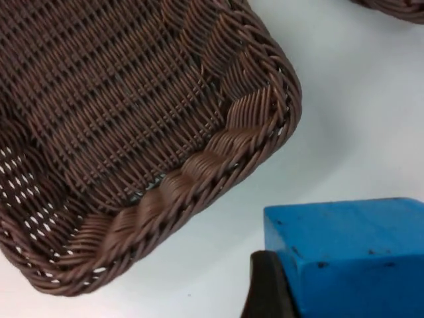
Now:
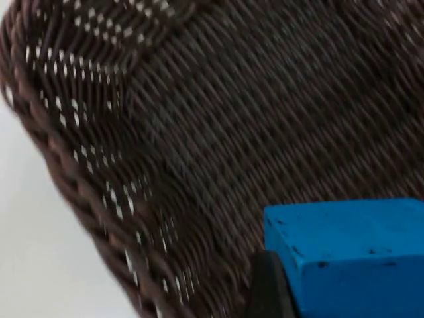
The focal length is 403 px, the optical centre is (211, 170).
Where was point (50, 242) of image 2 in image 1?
out of view
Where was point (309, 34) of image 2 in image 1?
out of view
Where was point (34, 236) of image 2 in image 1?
out of view
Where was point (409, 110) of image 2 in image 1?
out of view
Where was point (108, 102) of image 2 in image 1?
out of view
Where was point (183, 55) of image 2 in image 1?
out of view
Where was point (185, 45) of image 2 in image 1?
out of view
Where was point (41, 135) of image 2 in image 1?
out of view
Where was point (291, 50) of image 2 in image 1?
out of view
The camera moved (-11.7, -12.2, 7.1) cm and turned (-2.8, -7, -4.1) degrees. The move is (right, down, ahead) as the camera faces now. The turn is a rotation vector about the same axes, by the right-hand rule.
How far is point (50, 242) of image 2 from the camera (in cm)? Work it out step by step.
In image 1: out of view, so can't triangulate
Depth ≈ 24.0 cm
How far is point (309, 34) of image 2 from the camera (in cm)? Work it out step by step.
In image 1: out of view, so can't triangulate
Depth ≈ 21.5 cm
